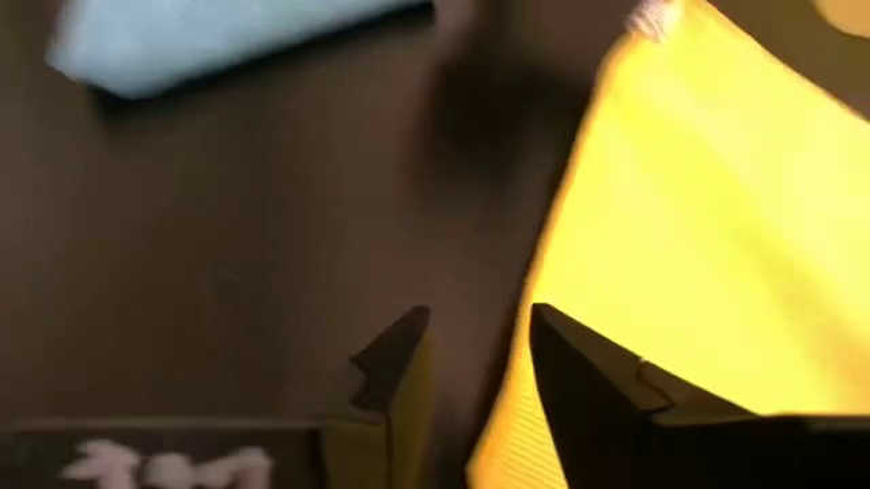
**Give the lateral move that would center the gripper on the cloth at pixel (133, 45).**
left 13.7 cm

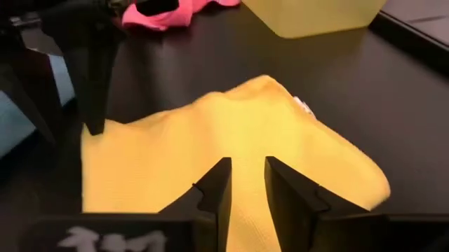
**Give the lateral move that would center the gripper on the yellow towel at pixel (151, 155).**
left 7.1 cm

